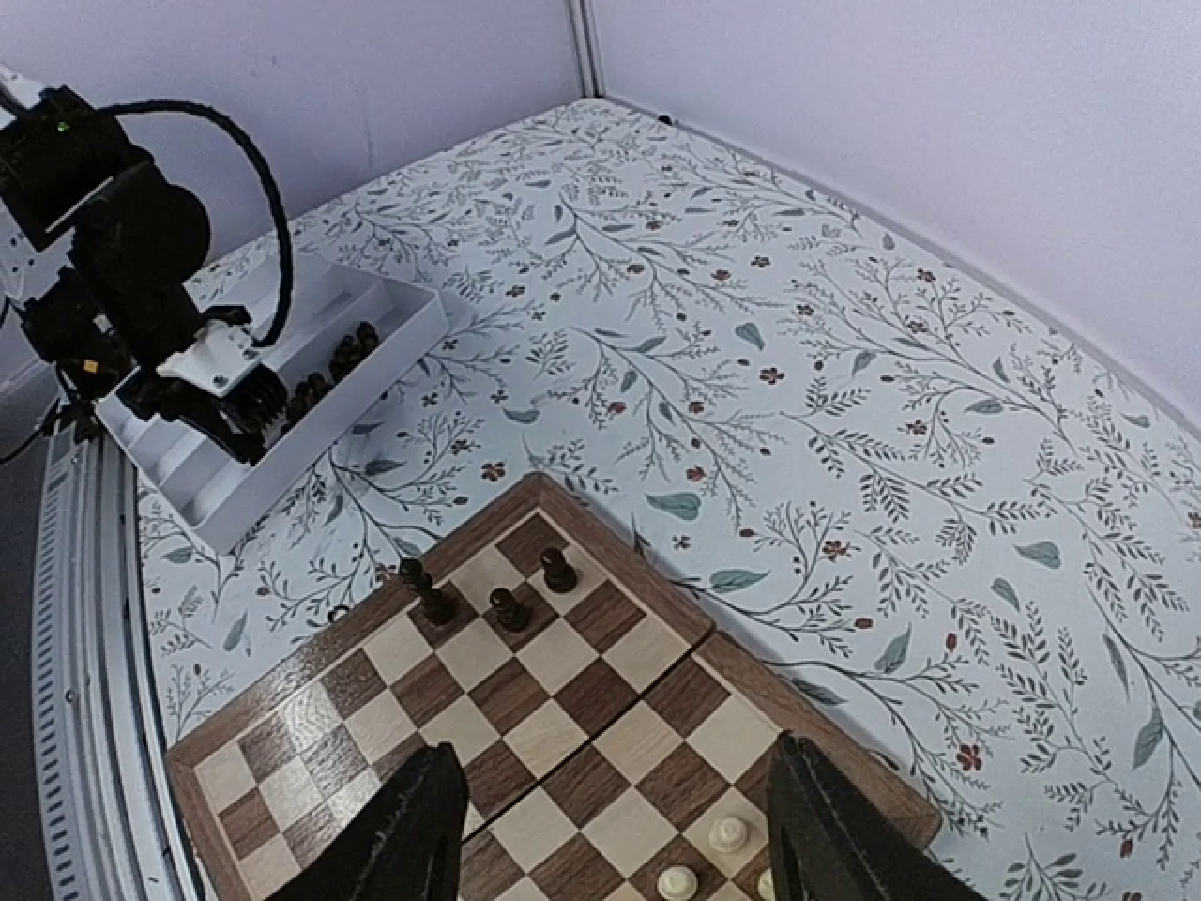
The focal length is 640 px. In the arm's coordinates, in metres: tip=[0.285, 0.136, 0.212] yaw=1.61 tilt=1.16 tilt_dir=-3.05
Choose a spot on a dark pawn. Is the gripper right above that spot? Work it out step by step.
Dark pawn: pixel (511, 610)
Where the gripper would land: (660, 853)
Error right in the picture ≈ -0.066 m
Error up in the picture ≈ 0.114 m
Picture right, in the arm's axes = (cos(yaw), sin(yaw)) = (cos(1.61), sin(1.61)) = (-0.039, 0.999)
Picture up, in the arm's axes = (-sin(yaw), cos(yaw)) = (-0.999, -0.039)
Move = error right × picture right + error up × picture up = -0.066 × (-0.039, 0.999) + 0.114 × (-0.999, -0.039) = (-0.111, -0.070) m
Goal = tip + move = (0.285, 0.136) + (-0.111, -0.070) = (0.174, 0.066) m
Length of the move = √((-0.111)² + (-0.070)²) = 0.131 m
Lined up (within 0.02 m)? 0.131 ≥ 0.02, so no
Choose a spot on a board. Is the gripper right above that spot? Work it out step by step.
Board: pixel (282, 768)
Where the gripper would land: (660, 853)
Error right in the picture ≈ -0.188 m
Error up in the picture ≈ 0.032 m
Picture right, in the arm's axes = (cos(yaw), sin(yaw)) = (cos(1.61), sin(1.61)) = (-0.039, 0.999)
Picture up, in the arm's axes = (-sin(yaw), cos(yaw)) = (-0.999, -0.039)
Move = error right × picture right + error up × picture up = -0.188 × (-0.039, 0.999) + 0.032 × (-0.999, -0.039) = (-0.025, -0.189) m
Goal = tip + move = (0.285, 0.136) + (-0.025, -0.189) = (0.260, -0.053) m
Length of the move = √((-0.025)² + (-0.189)²) = 0.191 m
Lined up (within 0.02 m)? 0.191 ≥ 0.02, so no
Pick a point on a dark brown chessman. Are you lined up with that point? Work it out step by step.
Dark brown chessman: pixel (436, 605)
Where the gripper would land: (660, 853)
Error right in the picture ≈ -0.105 m
Error up in the picture ≈ 0.120 m
Picture right, in the arm's axes = (cos(yaw), sin(yaw)) = (cos(1.61), sin(1.61)) = (-0.039, 0.999)
Picture up, in the arm's axes = (-sin(yaw), cos(yaw)) = (-0.999, -0.039)
Move = error right × picture right + error up × picture up = -0.105 × (-0.039, 0.999) + 0.120 × (-0.999, -0.039) = (-0.116, -0.110) m
Goal = tip + move = (0.285, 0.136) + (-0.116, -0.110) = (0.169, 0.026) m
Length of the move = √((-0.116)² + (-0.110)²) = 0.160 m
Lined up (within 0.02 m)? 0.160 ≥ 0.02, so no
